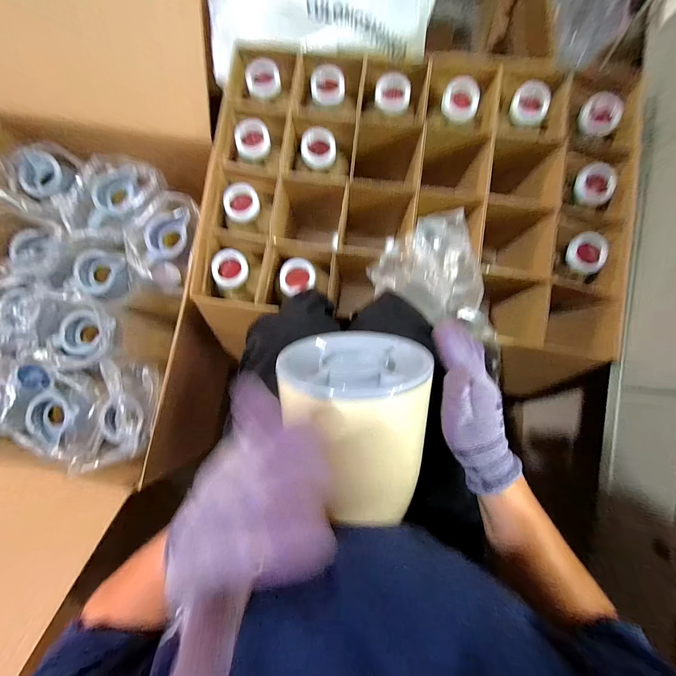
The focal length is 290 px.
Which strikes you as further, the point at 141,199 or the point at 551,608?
the point at 141,199

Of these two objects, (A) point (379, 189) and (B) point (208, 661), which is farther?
(A) point (379, 189)

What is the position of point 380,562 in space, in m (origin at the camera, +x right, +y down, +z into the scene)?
(0.033, 0.174, 0.228)

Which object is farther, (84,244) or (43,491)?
(43,491)

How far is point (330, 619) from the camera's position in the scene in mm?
181

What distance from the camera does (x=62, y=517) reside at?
112.6cm

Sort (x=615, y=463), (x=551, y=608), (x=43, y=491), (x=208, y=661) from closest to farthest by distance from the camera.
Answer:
(x=208, y=661) < (x=551, y=608) < (x=615, y=463) < (x=43, y=491)

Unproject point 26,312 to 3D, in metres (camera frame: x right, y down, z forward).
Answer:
(-0.614, -0.051, 0.580)

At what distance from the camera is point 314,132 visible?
1.628ft

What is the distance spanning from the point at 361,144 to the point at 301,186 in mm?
148

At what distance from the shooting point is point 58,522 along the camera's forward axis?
111.5 centimetres

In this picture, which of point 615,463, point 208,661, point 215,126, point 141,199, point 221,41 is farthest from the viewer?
point 221,41

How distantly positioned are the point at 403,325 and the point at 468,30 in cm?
171.6

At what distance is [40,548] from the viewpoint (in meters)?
1.07

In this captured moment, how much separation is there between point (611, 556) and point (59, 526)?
1.67 meters

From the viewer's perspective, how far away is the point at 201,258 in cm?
51.9

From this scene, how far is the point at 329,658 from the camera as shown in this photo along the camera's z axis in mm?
166

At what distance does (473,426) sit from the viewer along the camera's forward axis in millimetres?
279

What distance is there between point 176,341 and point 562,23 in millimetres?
1225

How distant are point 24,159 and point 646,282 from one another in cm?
118.9

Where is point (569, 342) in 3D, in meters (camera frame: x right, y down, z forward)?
(0.425, 0.008, 0.540)

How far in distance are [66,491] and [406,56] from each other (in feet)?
5.68

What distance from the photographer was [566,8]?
2.504 ft
